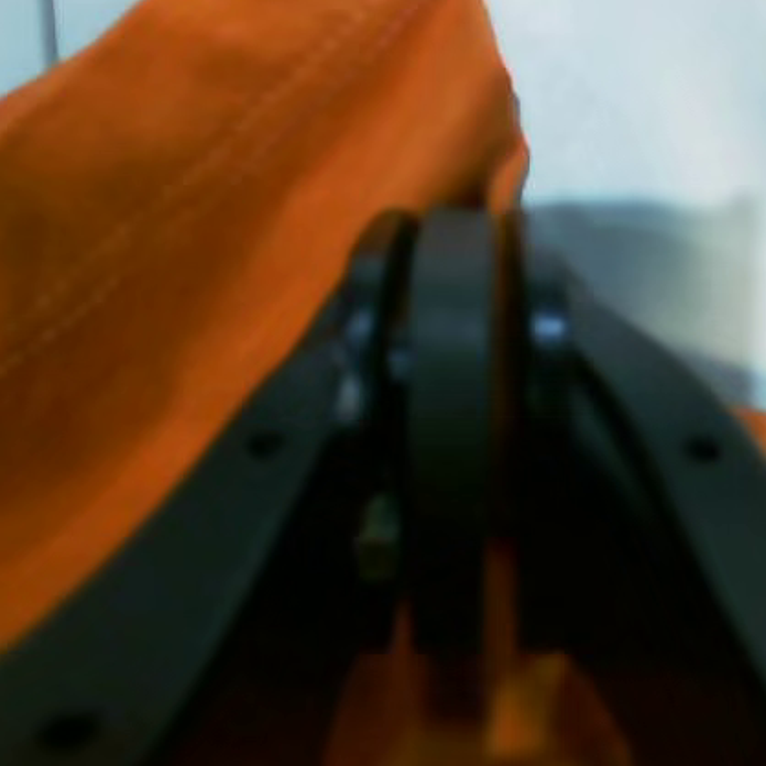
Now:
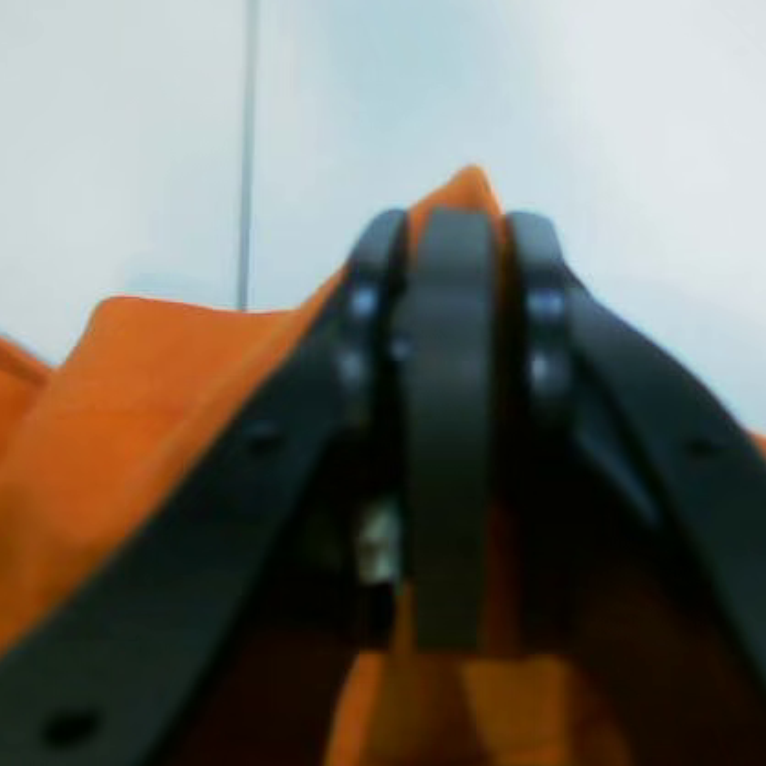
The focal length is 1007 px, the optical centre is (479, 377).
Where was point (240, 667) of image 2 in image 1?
on the gripper
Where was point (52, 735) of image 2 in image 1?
on the gripper
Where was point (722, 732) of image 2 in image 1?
on the gripper
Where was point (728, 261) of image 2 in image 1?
out of view
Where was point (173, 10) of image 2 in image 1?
out of view
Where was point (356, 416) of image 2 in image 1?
on the gripper
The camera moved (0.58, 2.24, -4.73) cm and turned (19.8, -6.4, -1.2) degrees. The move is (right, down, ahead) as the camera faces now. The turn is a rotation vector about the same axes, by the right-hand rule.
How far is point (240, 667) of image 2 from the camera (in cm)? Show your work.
Match in image 1: it moves with the camera, so can't triangulate
Depth ~ 6.6 cm
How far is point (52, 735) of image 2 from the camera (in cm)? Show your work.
Match in image 1: it moves with the camera, so can't triangulate
Depth ~ 5.8 cm
